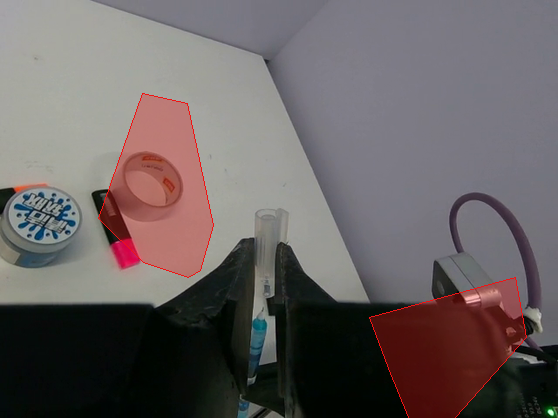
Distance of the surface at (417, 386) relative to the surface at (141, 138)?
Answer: 0.553 metres
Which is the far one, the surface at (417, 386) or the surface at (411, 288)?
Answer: the surface at (411, 288)
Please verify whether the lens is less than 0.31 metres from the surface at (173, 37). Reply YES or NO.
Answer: NO
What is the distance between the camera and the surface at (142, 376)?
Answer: 0.039 metres
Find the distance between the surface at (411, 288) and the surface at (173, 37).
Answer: 0.714 metres
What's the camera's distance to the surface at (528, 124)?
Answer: 0.579 metres
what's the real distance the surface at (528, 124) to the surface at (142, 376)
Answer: 0.718 metres
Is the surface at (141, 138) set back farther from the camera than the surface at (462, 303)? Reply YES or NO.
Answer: YES
